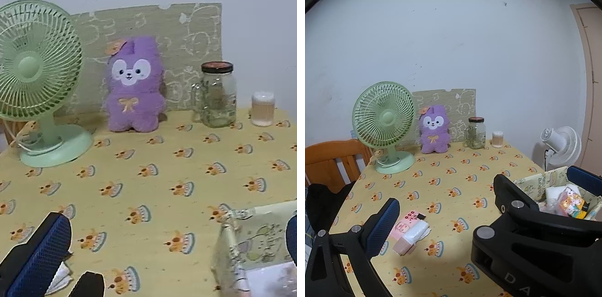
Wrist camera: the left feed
[request] Looking at the picture, what's the actual width of the purple plush rabbit at column 133, row 86? In centimetres, please.
[reply] 12.7 cm
[request] Please tell me whether the patterned fabric basket at column 271, row 212 or the purple plush rabbit at column 133, row 86 is farther from the camera.
[reply] The purple plush rabbit
[request] How far off is the purple plush rabbit at column 133, row 86 from the patterned fabric basket at column 271, row 212? In centimetres, please.
[reply] 45.1 cm
